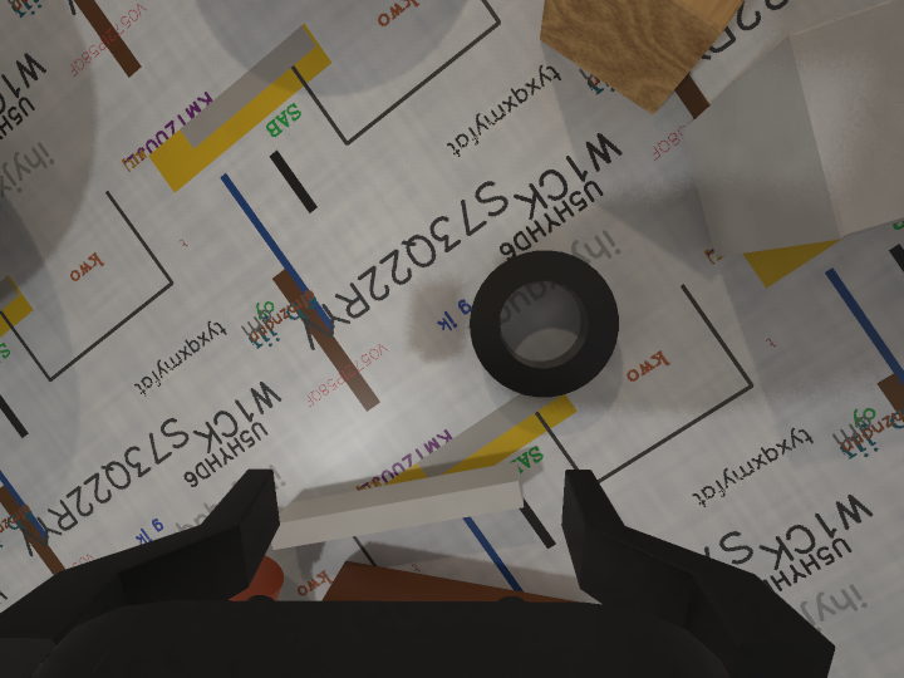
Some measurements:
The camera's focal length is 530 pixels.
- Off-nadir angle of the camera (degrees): 8
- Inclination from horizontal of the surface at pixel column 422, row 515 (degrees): 0
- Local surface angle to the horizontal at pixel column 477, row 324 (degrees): 0
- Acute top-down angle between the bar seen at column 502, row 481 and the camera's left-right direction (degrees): 13
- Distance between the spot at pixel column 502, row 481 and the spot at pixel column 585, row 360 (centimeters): 5
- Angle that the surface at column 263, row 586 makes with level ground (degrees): 90
